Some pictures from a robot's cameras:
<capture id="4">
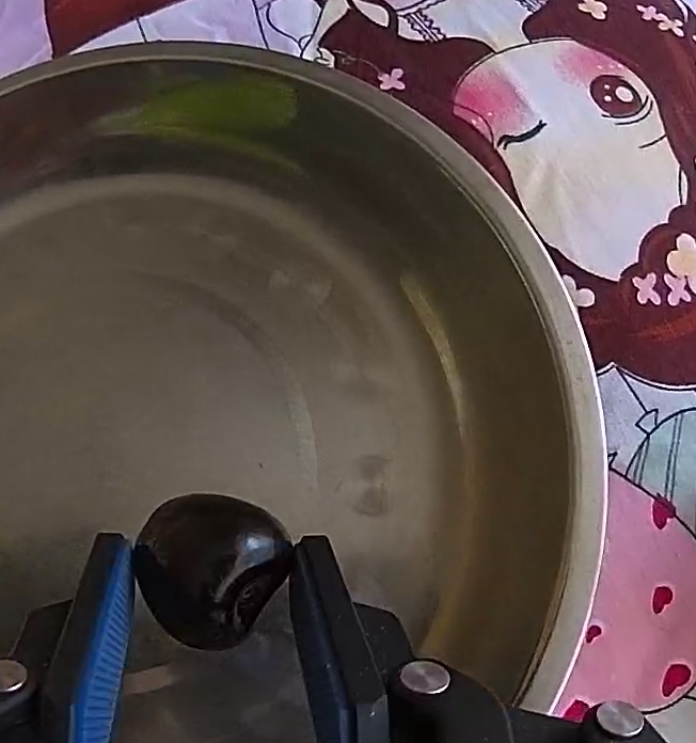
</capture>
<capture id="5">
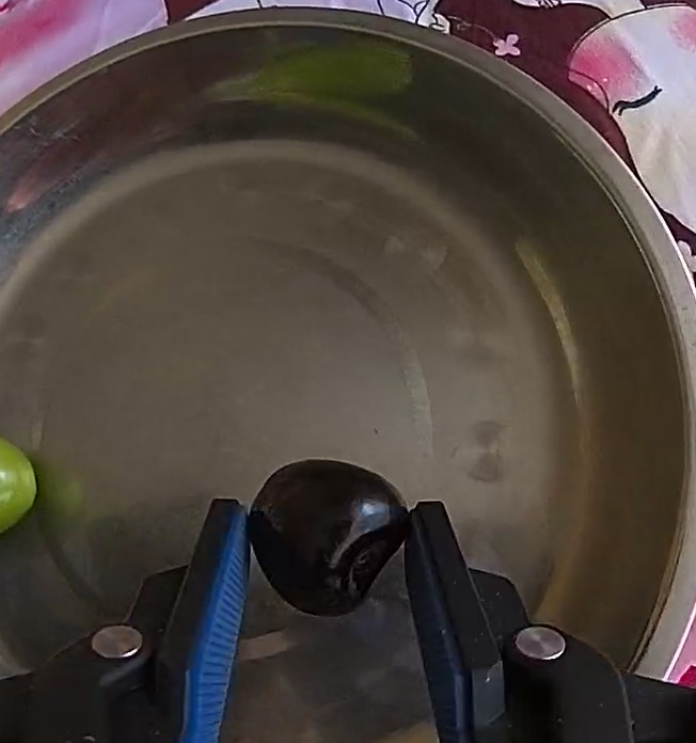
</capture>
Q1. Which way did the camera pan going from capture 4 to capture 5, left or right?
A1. left

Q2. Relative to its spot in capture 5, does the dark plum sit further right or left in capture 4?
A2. left

